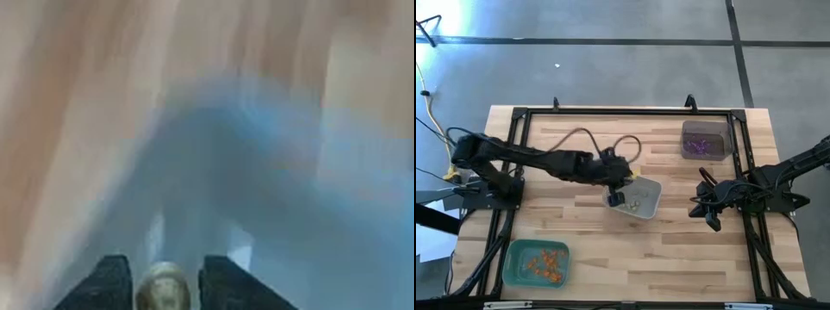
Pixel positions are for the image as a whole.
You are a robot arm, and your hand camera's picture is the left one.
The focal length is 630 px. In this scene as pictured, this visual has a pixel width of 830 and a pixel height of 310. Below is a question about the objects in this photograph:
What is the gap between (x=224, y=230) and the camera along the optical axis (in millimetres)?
305

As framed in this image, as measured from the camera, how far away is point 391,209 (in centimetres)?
25.9

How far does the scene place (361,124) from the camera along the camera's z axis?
0.34 metres

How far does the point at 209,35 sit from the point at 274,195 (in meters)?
0.12

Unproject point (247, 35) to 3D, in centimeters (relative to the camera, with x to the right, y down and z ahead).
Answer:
(2.1, -6.8, 37.0)

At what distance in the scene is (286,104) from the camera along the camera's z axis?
0.35 m

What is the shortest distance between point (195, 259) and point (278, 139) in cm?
7.7

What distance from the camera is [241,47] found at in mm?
365

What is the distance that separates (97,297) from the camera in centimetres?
8.4

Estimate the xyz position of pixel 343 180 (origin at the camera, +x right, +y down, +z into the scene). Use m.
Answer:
(0.053, 0.010, 0.261)

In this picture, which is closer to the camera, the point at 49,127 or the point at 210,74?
the point at 49,127

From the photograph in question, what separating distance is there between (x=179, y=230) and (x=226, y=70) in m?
0.10

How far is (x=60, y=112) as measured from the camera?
33.4cm

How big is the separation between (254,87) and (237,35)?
3.7 centimetres

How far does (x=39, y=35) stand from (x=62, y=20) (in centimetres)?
1.7

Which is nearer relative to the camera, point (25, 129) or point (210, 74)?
point (25, 129)

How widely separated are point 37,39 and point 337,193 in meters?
0.20

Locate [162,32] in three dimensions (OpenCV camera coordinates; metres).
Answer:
(-0.027, -0.071, 0.367)

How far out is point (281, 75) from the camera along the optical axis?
35.8 centimetres

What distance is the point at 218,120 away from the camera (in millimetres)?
251
